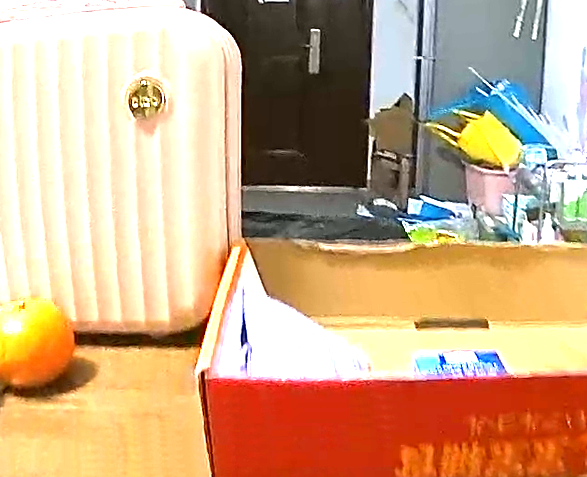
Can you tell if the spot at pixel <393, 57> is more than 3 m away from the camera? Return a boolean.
True
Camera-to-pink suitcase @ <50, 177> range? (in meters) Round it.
0.4
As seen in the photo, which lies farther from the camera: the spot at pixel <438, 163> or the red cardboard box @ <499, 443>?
spot at pixel <438, 163>
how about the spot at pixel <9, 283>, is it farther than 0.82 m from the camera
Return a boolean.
False
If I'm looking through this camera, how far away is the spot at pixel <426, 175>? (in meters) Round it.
3.0
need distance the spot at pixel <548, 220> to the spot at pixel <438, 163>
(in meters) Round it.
1.0
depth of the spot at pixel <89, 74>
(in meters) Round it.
0.4
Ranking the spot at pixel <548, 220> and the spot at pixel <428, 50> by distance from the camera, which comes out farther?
spot at pixel <428, 50>
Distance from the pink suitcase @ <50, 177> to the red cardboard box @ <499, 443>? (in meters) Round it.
0.3
